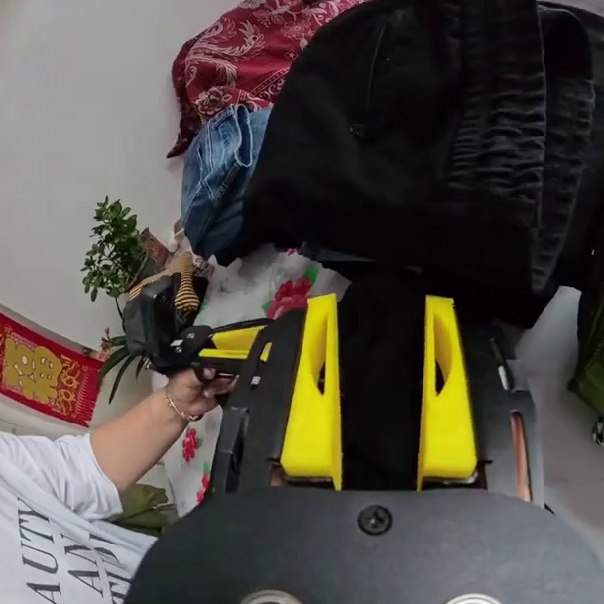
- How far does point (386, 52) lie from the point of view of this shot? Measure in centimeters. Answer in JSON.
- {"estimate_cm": 18.2}
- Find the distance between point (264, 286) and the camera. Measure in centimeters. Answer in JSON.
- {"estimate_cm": 70.5}
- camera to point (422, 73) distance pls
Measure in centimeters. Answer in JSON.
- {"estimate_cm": 15.4}
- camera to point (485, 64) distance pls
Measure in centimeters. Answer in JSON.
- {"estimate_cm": 11.6}
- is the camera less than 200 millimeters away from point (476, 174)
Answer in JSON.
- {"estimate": true}
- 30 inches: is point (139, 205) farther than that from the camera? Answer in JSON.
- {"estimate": true}
